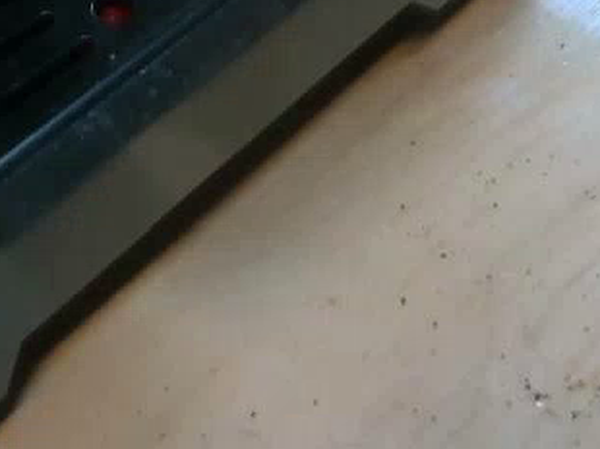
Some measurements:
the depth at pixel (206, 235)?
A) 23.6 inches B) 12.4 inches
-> B
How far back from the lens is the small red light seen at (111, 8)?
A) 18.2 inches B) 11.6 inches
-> B
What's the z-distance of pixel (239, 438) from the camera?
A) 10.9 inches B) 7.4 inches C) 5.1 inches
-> A
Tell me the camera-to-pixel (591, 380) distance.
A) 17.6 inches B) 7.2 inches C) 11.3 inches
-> C
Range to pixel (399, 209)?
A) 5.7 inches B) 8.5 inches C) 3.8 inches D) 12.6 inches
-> D
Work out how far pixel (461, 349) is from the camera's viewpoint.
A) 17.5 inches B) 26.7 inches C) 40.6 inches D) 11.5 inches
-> D
